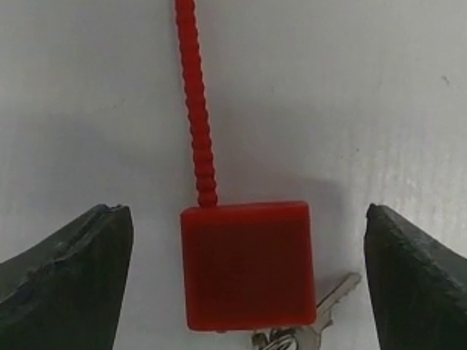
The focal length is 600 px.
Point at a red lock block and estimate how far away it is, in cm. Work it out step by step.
Position in the image: (248, 270)
Edges: (185, 271), (313, 263)
Span in pixels = sqrt((313 - 185)^2 + (271 - 263)^2) = 128 px
Real span ≈ 3.2 cm
Distance from the camera = focal length * real span / span in pixels = 600 * 3.2 / 128 = 15.0 cm
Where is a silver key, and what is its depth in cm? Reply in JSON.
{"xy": [306, 347], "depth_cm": 16.5}
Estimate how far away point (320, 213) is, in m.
0.169
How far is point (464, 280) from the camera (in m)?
0.094
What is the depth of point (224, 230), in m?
0.152
